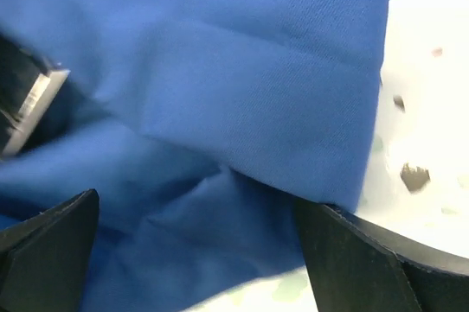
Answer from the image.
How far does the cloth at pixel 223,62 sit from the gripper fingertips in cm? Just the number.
5.9
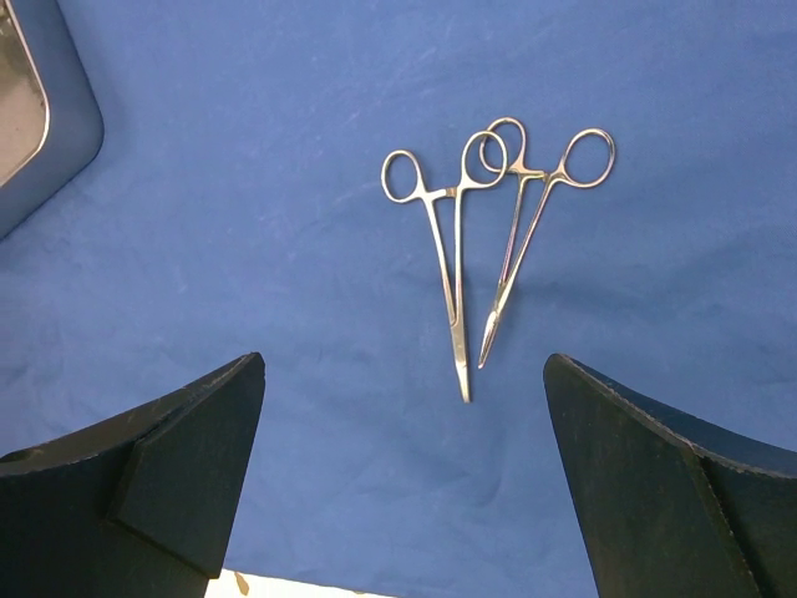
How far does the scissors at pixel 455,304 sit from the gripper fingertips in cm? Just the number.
11.6
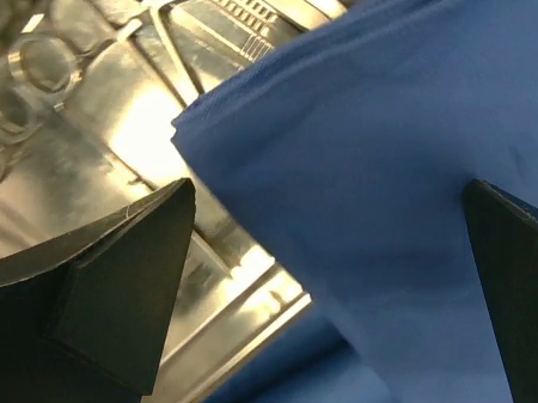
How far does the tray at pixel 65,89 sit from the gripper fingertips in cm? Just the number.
12.5
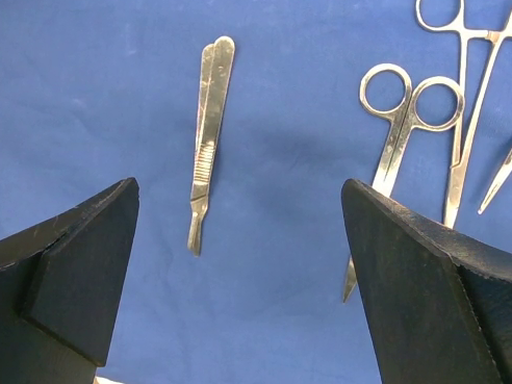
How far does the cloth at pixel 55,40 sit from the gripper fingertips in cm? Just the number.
16.7
